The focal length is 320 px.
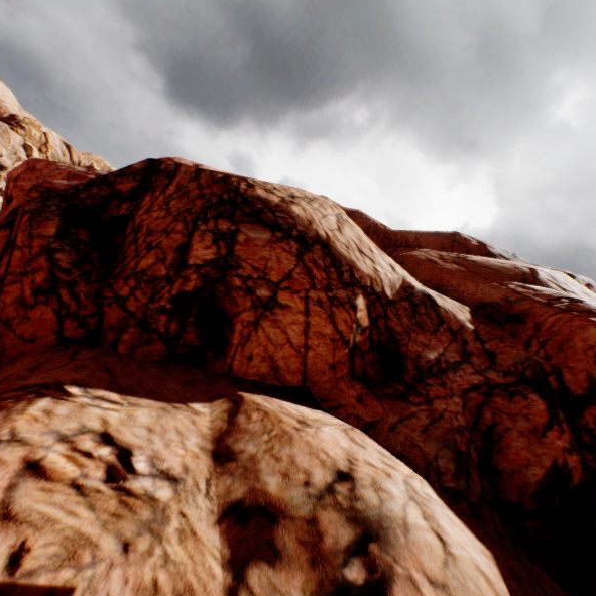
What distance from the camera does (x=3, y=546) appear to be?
321 centimetres

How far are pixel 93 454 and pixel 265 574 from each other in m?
2.79

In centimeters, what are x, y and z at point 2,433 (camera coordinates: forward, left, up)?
(448, 403, -184)

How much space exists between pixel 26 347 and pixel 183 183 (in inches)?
234

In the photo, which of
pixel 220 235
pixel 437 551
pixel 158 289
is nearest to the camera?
pixel 437 551

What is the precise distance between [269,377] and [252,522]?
13.8ft

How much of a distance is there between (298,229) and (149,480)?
6.82 metres

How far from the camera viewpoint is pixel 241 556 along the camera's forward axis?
387cm

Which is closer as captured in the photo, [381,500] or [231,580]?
[231,580]

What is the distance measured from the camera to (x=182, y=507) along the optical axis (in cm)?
431

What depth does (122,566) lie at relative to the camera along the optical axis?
3363 millimetres

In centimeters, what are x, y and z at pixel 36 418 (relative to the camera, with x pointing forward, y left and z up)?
(491, 391, -179)

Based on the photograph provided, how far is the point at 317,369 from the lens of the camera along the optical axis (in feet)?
28.4

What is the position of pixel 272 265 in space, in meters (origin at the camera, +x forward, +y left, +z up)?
(8.63, 0.67, 0.87)

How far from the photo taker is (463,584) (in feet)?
13.6

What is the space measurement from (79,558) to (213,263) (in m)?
6.15

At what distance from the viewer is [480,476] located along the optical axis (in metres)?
8.62

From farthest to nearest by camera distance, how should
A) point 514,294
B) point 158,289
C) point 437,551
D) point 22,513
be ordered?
point 514,294
point 158,289
point 437,551
point 22,513

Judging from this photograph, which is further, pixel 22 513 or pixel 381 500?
pixel 381 500

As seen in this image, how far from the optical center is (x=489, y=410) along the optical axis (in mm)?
9383

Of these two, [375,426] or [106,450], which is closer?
[106,450]

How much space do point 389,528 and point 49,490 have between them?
4275mm

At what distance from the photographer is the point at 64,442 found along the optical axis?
15.1 feet
